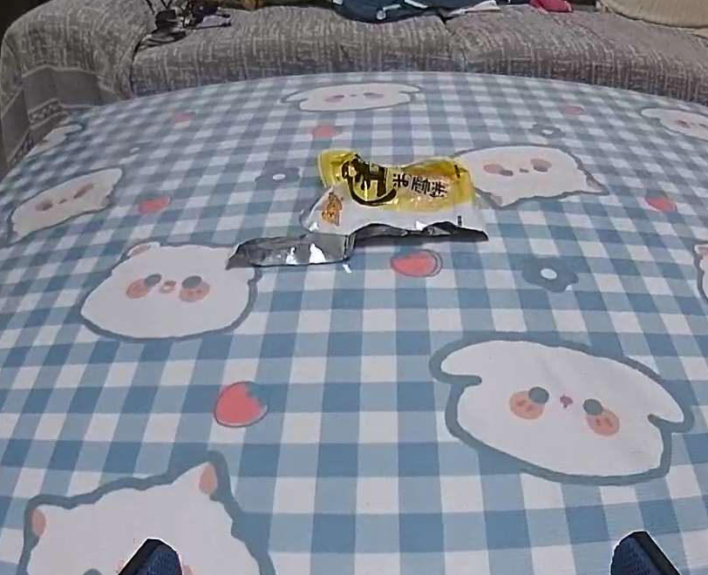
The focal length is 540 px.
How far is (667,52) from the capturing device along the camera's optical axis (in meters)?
0.89

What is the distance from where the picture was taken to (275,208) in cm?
32.9

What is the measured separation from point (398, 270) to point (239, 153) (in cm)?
19.1

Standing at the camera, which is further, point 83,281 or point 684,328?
point 83,281

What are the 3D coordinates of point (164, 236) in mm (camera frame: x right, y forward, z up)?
(-116, 318, 35)

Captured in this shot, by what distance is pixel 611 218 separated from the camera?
309 mm

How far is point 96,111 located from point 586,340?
564mm

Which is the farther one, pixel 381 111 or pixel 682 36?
pixel 682 36

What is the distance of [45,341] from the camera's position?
25.6 centimetres

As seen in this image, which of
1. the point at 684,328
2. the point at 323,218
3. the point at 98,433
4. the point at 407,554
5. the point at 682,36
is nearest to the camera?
the point at 407,554

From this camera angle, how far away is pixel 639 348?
0.736 ft

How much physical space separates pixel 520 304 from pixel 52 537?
0.23 m

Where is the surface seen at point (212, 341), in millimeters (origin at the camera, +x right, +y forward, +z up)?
(-66, 243, -24)

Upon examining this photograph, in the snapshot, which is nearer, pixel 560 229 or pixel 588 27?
pixel 560 229

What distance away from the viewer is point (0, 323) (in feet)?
0.90

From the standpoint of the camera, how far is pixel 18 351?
253 millimetres

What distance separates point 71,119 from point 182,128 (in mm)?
205

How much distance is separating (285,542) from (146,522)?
0.181 ft

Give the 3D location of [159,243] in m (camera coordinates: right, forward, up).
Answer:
(-0.118, 0.313, 0.030)

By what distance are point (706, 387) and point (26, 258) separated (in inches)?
16.17

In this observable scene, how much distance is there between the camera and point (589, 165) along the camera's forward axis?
1.191 feet

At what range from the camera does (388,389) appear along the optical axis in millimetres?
215

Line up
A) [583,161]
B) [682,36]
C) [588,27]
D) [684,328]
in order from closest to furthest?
[684,328], [583,161], [588,27], [682,36]
